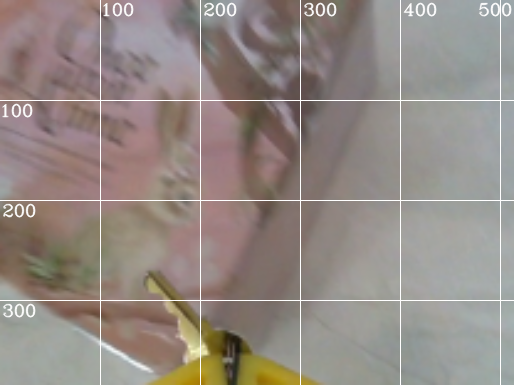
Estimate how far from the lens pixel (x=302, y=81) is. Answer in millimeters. Around 158 mm.
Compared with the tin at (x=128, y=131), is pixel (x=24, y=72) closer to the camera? No.
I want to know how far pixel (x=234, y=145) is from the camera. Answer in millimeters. Around 158 mm.
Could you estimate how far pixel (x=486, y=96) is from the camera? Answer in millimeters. Around 227 mm.
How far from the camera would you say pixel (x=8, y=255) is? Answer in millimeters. Around 171 mm.
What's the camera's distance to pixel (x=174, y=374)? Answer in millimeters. Around 79 mm.
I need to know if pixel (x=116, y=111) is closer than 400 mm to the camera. Yes.
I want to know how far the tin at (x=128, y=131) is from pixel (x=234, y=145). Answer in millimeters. Around 45 mm.
